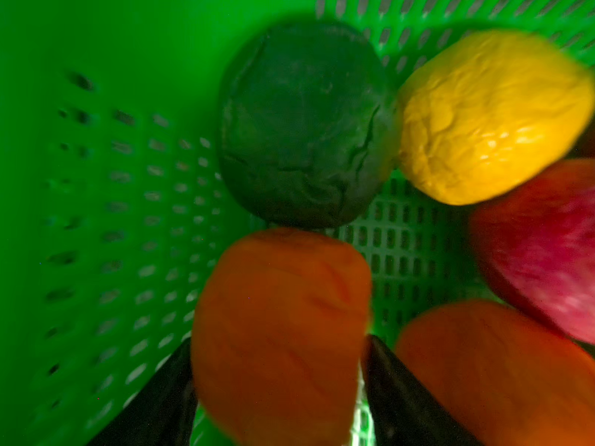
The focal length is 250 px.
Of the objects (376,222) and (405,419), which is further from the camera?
(376,222)

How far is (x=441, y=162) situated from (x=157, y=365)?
0.120 m

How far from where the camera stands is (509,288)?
9.2 centimetres

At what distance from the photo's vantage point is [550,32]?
0.088 metres

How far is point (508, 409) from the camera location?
0.235 ft

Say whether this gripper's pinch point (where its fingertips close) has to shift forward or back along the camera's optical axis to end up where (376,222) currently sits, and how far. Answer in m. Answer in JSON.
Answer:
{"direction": "forward", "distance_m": 0.027}

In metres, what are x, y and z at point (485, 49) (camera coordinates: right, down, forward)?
(0.055, -0.048, 0.074)

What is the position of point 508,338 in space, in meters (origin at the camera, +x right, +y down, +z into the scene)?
(0.065, 0.033, 0.084)

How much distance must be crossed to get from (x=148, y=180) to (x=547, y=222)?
0.391 feet

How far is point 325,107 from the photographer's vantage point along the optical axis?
0.070 meters

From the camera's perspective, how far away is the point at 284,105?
2.77 inches

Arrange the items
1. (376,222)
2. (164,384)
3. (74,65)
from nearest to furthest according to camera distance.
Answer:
(74,65)
(164,384)
(376,222)

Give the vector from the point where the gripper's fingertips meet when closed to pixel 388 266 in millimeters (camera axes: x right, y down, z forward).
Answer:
(50, -26, 29)

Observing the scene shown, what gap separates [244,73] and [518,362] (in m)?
0.112

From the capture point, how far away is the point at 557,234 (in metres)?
0.077

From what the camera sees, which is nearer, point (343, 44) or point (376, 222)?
point (343, 44)

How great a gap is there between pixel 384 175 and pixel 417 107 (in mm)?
25

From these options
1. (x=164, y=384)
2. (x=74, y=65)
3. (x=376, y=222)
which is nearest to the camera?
(x=74, y=65)

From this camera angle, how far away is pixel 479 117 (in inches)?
3.00

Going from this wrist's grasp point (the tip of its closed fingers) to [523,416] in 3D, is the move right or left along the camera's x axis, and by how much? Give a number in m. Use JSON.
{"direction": "right", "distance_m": 0.063}

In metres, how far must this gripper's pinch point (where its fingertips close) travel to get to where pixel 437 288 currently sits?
0.079

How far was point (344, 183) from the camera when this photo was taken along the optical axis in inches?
3.00

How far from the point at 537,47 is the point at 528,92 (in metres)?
0.012

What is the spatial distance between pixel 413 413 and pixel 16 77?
0.351 feet

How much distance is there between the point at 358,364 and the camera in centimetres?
6.6

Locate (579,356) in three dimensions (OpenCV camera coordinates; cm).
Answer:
(8.1, 3.6, 8.0)

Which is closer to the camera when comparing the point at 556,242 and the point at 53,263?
the point at 53,263
